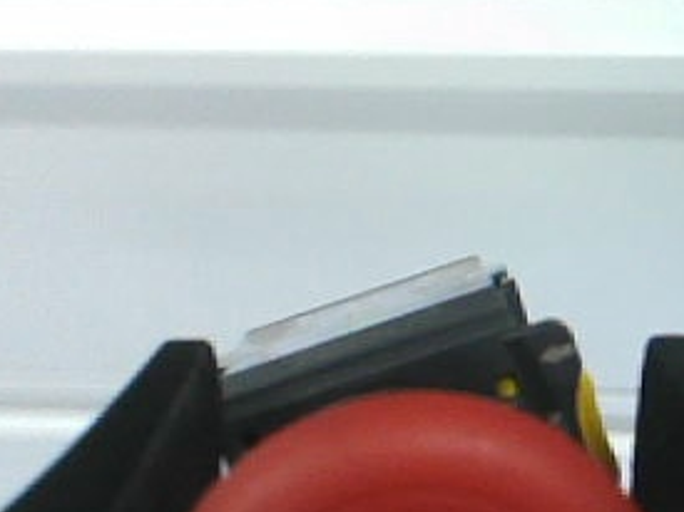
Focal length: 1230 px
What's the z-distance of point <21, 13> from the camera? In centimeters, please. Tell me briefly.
Around 53 centimeters.
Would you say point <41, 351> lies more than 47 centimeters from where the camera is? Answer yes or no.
Yes.
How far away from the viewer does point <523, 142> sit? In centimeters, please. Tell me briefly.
It's roughly 50 centimeters from the lens.
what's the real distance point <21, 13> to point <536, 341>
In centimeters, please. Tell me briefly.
I'd say 45 centimeters.
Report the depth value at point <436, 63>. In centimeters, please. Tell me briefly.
About 48 centimeters.
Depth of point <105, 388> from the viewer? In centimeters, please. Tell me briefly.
That's 65 centimeters.
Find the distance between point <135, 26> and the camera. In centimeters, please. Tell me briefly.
It's about 51 centimeters away.
